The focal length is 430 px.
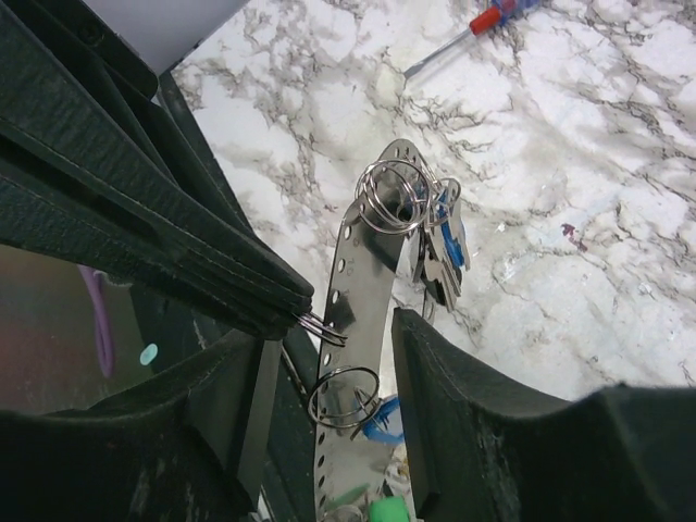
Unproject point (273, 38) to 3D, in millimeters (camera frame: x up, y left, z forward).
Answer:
(278, 96, 521)

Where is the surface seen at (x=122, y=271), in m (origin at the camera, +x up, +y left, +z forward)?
(-0.001, 0.045, 0.083)

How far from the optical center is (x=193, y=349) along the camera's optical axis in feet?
1.313

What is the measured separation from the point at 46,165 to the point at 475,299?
11.14 inches

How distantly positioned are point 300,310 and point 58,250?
0.050 m

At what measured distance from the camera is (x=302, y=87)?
46.9 cm

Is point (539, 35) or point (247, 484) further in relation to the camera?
point (539, 35)

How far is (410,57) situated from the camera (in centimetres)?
42.1

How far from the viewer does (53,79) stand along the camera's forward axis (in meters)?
0.071

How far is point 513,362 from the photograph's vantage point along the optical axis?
28.9 cm

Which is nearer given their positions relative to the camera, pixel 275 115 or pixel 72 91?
pixel 72 91

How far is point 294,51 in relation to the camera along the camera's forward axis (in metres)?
0.497

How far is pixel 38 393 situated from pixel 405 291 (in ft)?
1.410

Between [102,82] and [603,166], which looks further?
[603,166]

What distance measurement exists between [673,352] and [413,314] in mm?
217

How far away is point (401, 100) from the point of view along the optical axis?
407 mm

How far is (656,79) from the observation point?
0.315m
